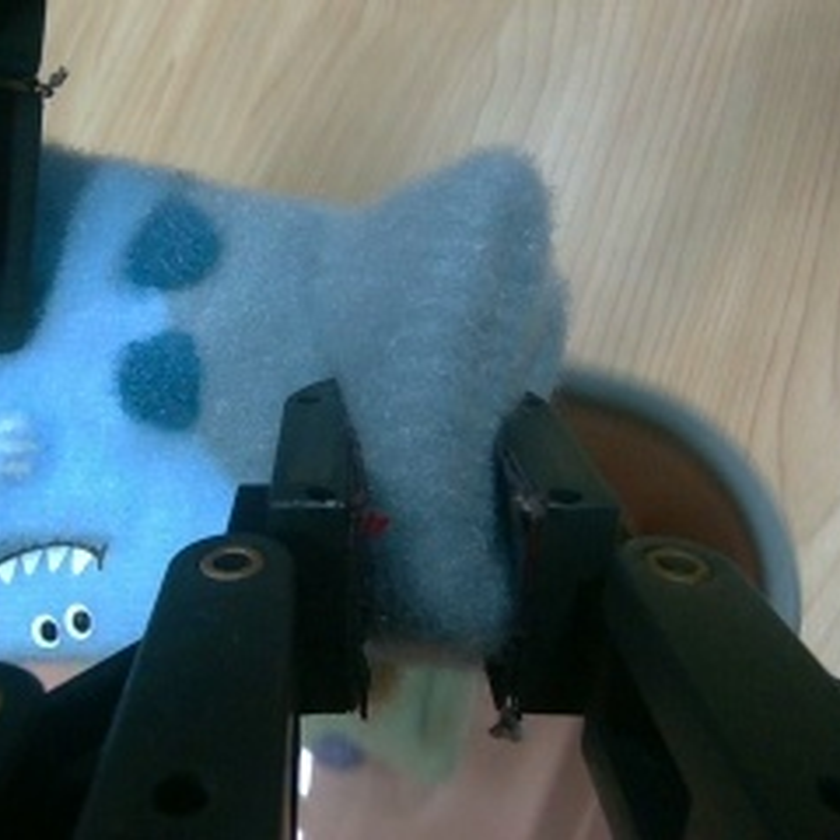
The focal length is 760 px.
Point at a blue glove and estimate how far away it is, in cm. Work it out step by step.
Location: (43, 463)
Opposite edges: (55, 657), (98, 158)
Size in pixels = √((98 - 55)² + (657 - 158)²) = 501 px
True size ≈ 8.1 cm
Distance = focal length × true size / size in pixels = 760 × 8.1 / 501 = 12.3 cm
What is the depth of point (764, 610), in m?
0.064
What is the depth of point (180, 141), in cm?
32.6
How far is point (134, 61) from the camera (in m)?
0.355
